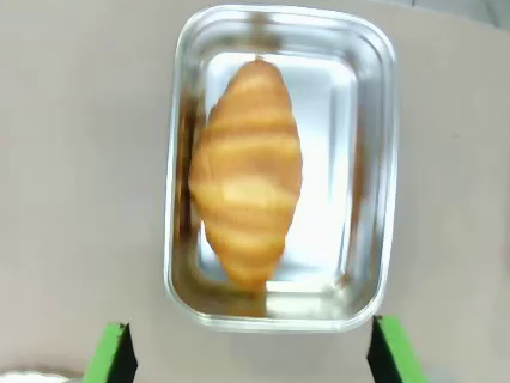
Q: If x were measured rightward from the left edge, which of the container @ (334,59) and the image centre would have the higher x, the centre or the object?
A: The object
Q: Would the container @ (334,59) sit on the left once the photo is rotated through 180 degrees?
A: Yes
